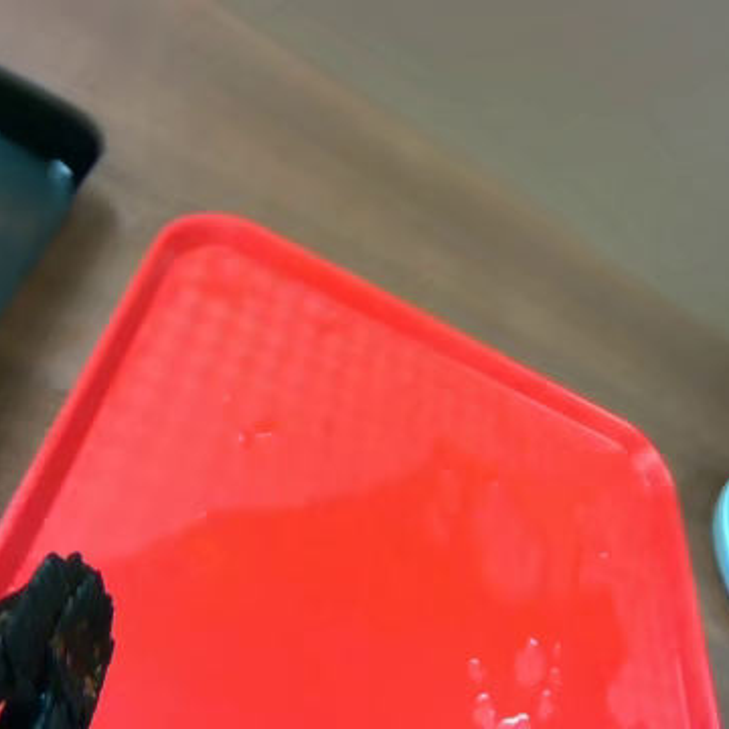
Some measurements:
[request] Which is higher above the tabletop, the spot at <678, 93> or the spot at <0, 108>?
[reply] It's the spot at <678, 93>.
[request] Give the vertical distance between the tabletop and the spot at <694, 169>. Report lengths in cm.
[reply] Its height is 12.4 cm.
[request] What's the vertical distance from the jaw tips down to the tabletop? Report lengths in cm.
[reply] I'd estimate 21.0 cm.
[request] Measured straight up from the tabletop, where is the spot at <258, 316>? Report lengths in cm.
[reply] It's 0.0 cm up.
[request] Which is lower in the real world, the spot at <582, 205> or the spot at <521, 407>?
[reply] The spot at <521, 407> is lower.
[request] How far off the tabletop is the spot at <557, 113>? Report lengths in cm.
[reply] Its height is 9.0 cm.
